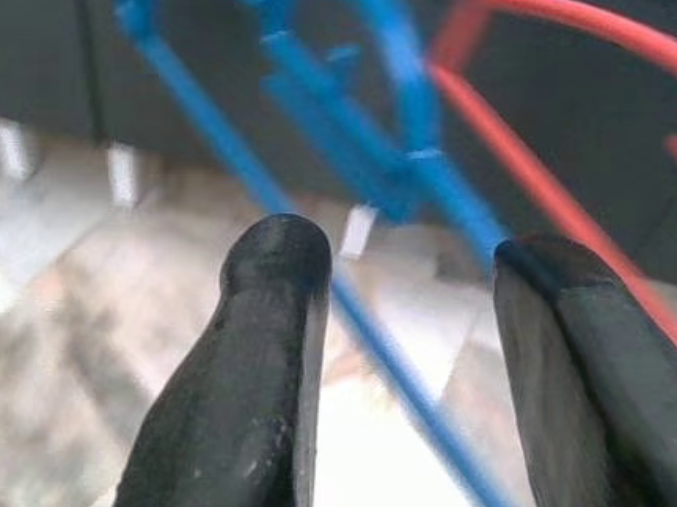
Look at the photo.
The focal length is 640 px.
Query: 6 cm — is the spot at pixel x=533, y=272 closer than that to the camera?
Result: no
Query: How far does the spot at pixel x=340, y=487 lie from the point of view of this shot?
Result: Looks like 86.3 cm.
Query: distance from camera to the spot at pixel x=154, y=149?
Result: The depth is 90.4 cm.
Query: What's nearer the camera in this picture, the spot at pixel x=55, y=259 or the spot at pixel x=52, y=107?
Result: The spot at pixel x=52, y=107 is nearer.
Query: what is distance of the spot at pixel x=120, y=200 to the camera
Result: Approximately 113.2 cm.
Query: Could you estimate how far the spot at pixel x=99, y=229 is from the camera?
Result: Estimated at 108.6 cm.
